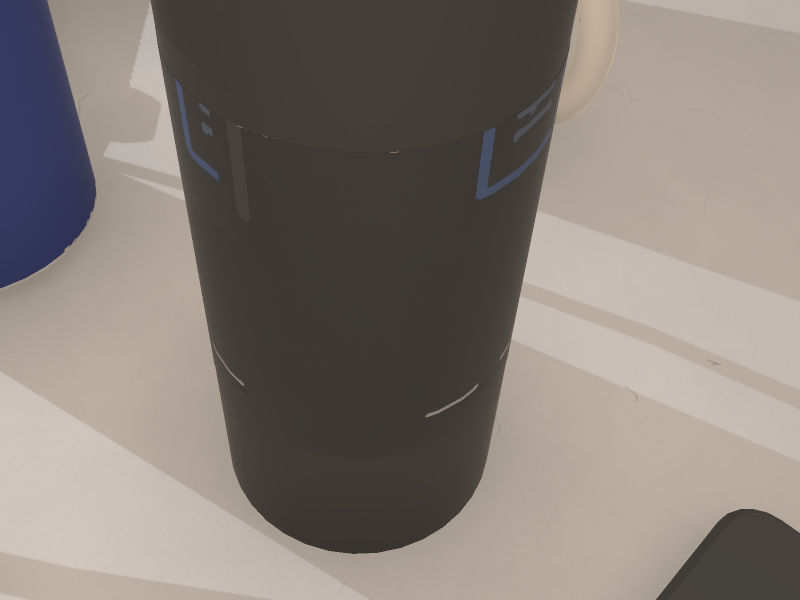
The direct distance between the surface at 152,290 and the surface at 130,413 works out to 1.5 inches.
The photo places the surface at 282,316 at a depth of 6.2 inches.
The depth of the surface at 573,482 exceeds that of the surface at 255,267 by 3.1 inches.
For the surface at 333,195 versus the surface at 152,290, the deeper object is the surface at 152,290.
